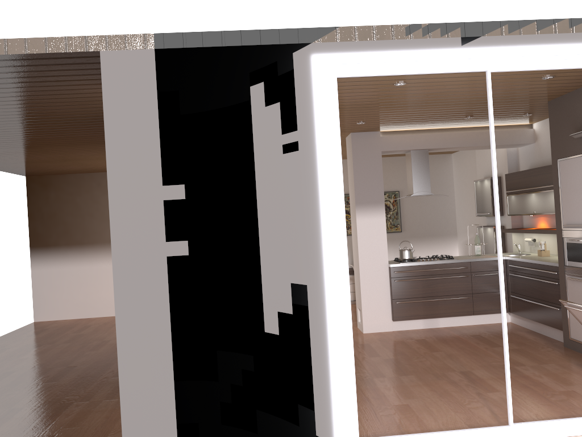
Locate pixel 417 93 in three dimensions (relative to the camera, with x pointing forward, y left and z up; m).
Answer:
(4.83, -1.21, 1.20)

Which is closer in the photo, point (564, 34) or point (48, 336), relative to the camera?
point (564, 34)

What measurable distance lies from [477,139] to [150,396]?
5518mm

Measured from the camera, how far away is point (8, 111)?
4.56 metres

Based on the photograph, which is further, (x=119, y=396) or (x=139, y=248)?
(x=119, y=396)

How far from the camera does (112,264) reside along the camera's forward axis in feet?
10.5

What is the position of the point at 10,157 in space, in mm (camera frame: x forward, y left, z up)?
(7094, 3948, 860)

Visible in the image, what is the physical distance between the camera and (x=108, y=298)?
9.43 m

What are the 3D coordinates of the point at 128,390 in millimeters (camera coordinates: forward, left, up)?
(3183, 1028, -1082)

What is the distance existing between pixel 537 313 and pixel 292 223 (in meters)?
4.26

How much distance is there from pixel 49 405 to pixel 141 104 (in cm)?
310

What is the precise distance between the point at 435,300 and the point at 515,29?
4107mm

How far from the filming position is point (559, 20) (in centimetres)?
340

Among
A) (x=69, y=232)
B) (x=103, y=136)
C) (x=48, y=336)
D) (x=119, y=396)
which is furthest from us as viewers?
(x=69, y=232)

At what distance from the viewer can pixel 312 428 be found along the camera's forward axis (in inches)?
128

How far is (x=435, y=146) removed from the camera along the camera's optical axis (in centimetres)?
686

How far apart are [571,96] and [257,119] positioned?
3.66 metres

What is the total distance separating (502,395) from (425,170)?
137 inches

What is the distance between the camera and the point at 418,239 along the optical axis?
9818 mm

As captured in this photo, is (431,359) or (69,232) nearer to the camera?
(431,359)

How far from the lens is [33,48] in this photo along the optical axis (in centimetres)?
317

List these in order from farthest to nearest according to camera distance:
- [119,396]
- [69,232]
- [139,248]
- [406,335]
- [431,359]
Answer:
[69,232]
[406,335]
[431,359]
[119,396]
[139,248]

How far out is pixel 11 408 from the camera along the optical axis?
4604 millimetres
